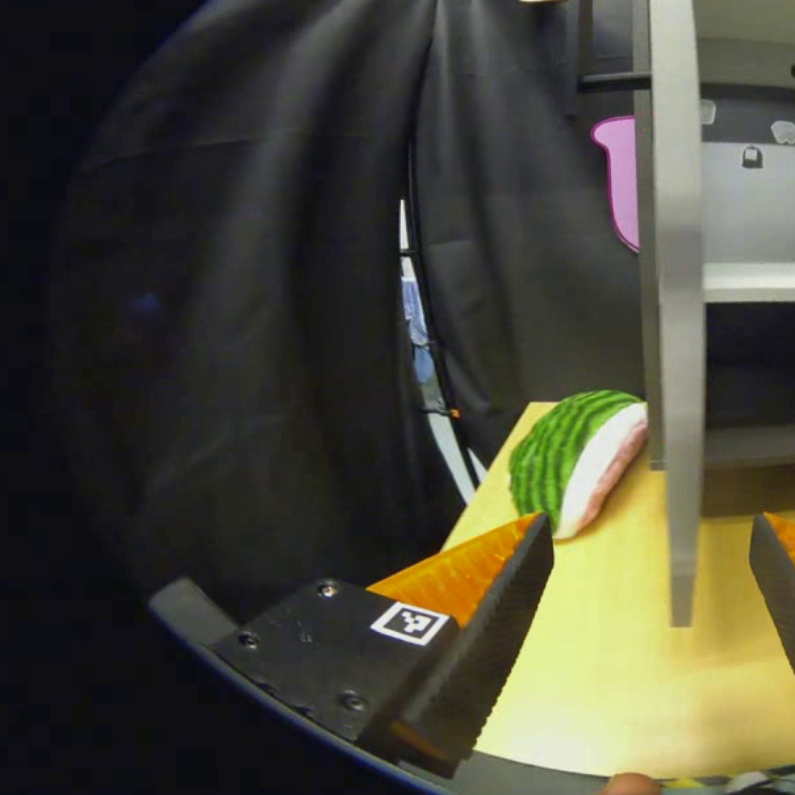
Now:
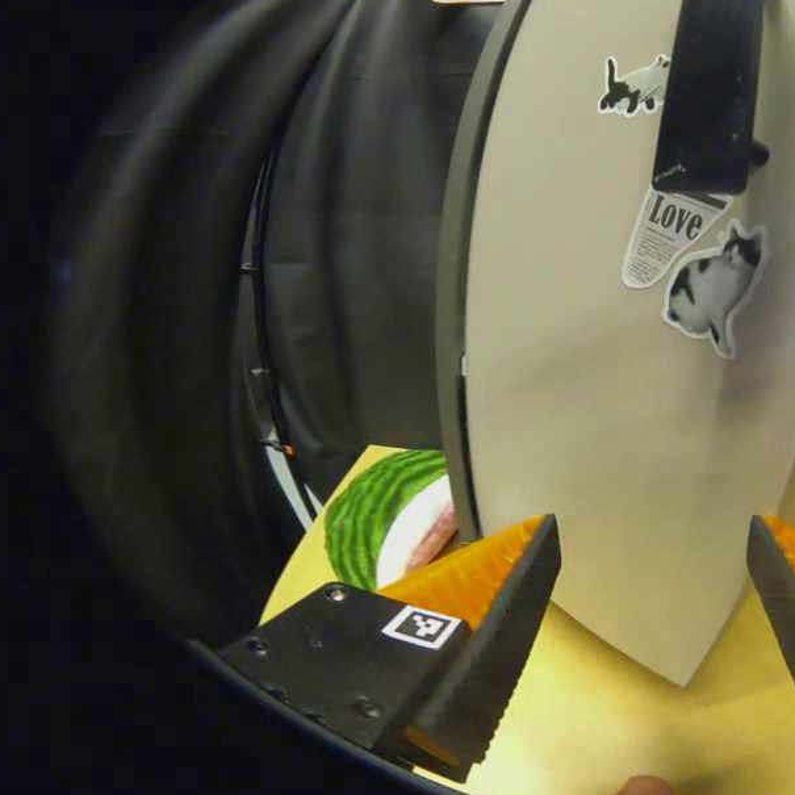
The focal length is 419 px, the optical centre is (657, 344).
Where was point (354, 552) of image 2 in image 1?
[543, 486]
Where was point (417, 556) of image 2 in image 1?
[601, 484]
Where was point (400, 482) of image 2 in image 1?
[585, 417]
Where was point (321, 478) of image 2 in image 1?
[487, 436]
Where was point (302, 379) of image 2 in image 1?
[468, 345]
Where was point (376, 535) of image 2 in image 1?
[566, 467]
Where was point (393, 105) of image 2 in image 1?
[516, 96]
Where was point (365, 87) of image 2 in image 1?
[483, 83]
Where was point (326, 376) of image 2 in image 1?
[491, 341]
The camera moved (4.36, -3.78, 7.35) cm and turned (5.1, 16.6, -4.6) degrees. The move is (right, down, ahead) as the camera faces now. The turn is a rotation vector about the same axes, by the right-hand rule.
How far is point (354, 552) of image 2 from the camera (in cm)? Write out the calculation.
In image 1: (543, 486)
Lens distortion: too large to triangulate
Estimated depth ≈ 29.8 cm
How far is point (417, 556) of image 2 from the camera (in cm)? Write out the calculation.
In image 1: (601, 484)
Lens distortion: too large to triangulate
Estimated depth ≈ 35.0 cm
